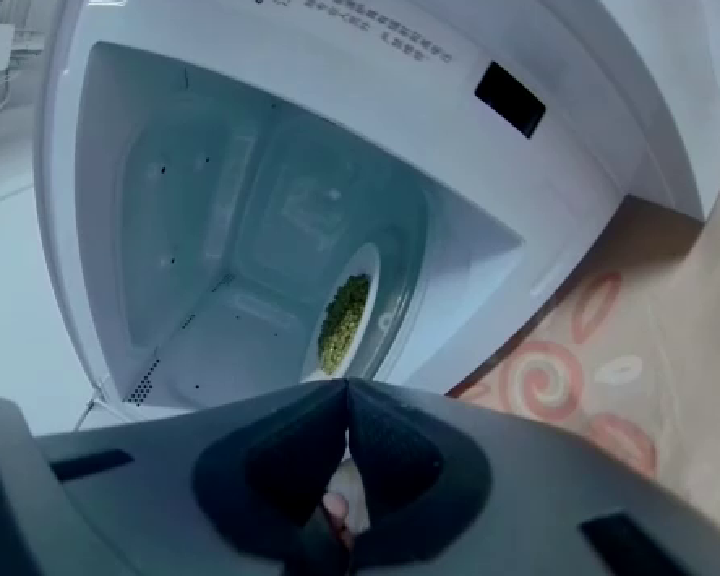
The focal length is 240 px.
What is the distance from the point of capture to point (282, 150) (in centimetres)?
25.2

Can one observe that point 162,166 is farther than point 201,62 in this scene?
Yes

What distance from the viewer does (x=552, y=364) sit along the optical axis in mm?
90

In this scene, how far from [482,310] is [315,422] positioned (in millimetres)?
75

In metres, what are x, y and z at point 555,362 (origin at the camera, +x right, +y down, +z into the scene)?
(0.083, 0.033, 0.089)

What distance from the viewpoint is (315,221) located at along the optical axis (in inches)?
11.87

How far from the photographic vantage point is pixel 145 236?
151 mm

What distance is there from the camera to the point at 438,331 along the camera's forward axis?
0.105m

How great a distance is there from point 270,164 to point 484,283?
27.5cm

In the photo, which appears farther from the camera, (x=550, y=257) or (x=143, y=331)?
(x=143, y=331)

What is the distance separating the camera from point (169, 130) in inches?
4.78

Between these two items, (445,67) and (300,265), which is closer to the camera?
(445,67)

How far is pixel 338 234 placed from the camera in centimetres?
30.8

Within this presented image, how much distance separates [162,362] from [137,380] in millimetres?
36

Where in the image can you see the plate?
(367, 299)

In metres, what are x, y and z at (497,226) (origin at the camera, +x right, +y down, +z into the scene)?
(0.048, -0.021, 0.079)

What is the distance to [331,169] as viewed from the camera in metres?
0.265

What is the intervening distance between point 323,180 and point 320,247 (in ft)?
0.291

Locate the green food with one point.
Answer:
(342, 318)
